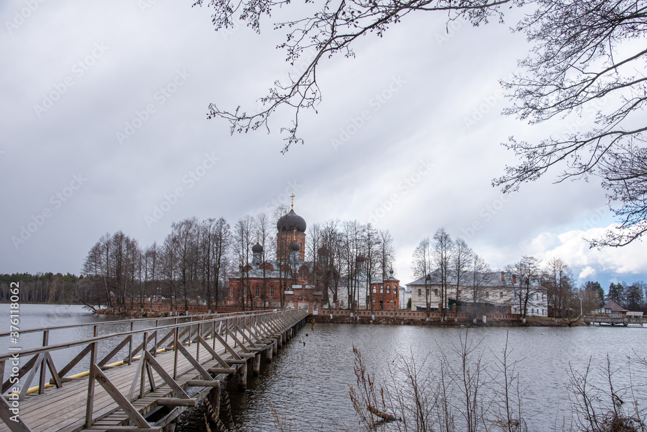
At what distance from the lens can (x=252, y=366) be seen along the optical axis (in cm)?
1532

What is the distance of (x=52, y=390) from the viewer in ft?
20.7

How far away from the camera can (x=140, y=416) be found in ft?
17.5

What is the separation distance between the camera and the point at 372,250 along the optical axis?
53.4 meters

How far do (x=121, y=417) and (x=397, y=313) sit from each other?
48.0 m

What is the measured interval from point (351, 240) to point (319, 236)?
155 inches

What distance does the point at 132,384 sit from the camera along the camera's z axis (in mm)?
6074

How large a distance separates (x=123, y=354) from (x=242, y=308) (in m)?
30.5

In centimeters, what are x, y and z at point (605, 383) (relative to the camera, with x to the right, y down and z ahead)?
(997, 592, 1573)

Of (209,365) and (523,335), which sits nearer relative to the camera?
(209,365)

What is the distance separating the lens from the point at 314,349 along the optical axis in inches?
928

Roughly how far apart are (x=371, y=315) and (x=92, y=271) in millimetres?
33248

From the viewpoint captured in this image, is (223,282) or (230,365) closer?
(230,365)

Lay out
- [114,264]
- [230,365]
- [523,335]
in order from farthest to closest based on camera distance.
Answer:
1. [114,264]
2. [523,335]
3. [230,365]

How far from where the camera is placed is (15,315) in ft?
17.4

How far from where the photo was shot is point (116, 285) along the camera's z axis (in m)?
51.4

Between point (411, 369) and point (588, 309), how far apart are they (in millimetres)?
62220

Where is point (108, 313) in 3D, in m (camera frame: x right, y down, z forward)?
(-24.08, 10.90, 49.72)

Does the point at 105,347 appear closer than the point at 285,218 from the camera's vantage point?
Yes

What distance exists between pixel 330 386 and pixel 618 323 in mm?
67241

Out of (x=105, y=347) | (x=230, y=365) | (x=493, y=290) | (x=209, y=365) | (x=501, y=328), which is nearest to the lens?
(x=209, y=365)

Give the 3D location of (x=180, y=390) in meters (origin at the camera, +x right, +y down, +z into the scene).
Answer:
(-2.21, 2.70, 6.86)

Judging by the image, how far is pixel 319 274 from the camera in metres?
52.3
